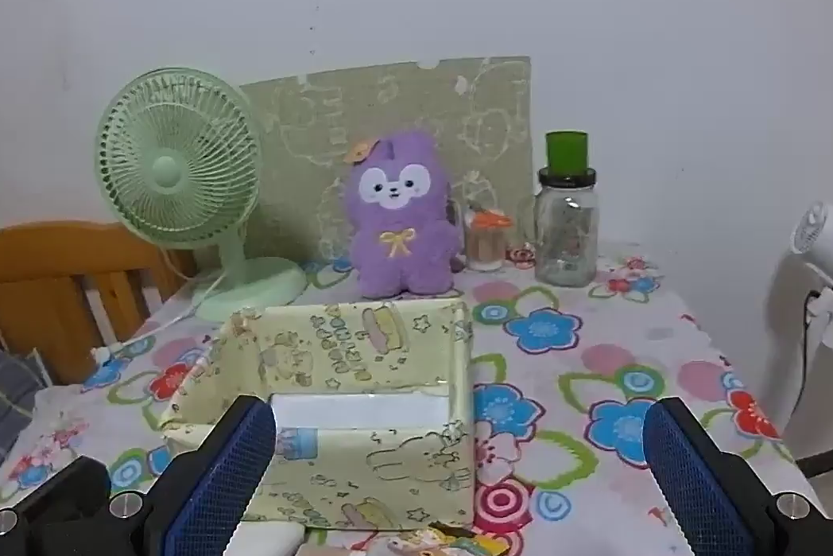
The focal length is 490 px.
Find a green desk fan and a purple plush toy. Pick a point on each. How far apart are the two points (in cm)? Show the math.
Green desk fan: at (176, 140), depth ≈ 45.4 cm
Purple plush toy: at (406, 241), depth ≈ 59.7 cm
Gap across the image ≈ 26.3 cm
Depth gap = 59.7 − 45.4 = 14.3 cm
Straight-line distance = √(gap across the image² + depth gap²) = √(26.3² + 14.3²) = 29.9 cm
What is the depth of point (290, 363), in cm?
40.5
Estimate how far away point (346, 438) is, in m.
0.252
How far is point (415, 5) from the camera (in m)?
0.603
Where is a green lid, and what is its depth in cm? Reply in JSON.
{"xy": [565, 147], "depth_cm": 55.2}
